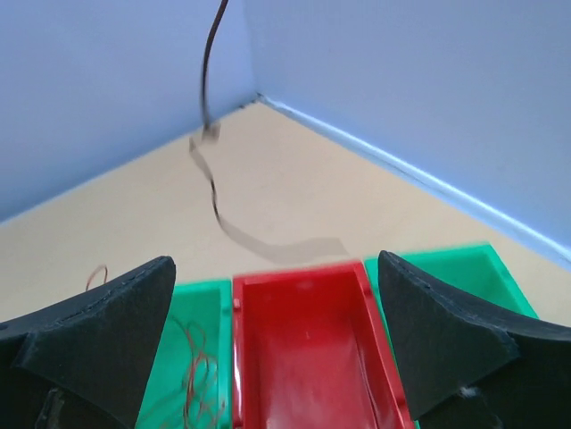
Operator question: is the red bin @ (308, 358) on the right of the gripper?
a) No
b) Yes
b
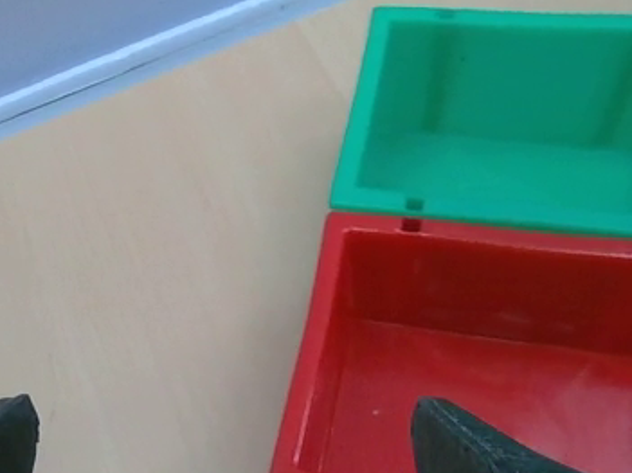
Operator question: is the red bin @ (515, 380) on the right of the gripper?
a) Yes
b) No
a
